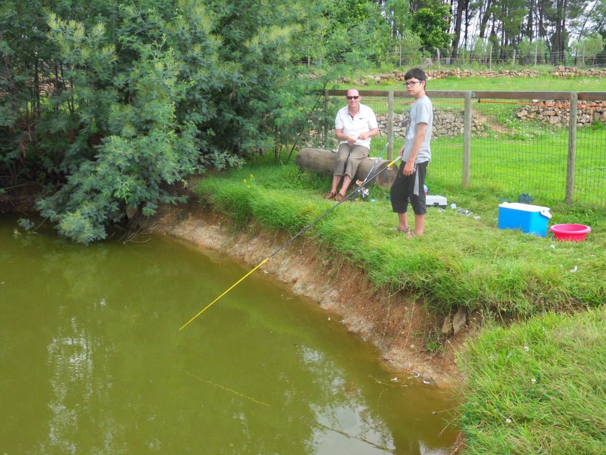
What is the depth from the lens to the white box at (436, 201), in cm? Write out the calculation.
Edge pixels: (425, 199), (447, 203)
True size across the view ≈ 29.0 cm
Size in pixels = √((447 - 425)² + (203 - 199)²) = 22 px
Focal length ≈ 590 px
Depth = focal length · true size / size in pixels = 590 · 29.0 / 22 = 777.7 cm
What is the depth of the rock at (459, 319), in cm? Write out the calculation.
Edge pixels: (459, 307), (459, 332)
True size across the view ≈ 21.1 cm
Size in pixels = 332 - 307 = 25 px
Depth = focal length · true size / size in pixels = 590 · 21.1 / 25 = 498.0 cm
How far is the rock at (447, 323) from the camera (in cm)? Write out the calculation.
Edge pixels: (450, 314), (446, 334)
True size across the view ≈ 17.1 cm
Size in pixels = √((450 - 446)² + (334 - 314)²) = 20 px
Depth = focal length · true size / size in pixels = 590 · 17.1 / 20 = 504.4 cm
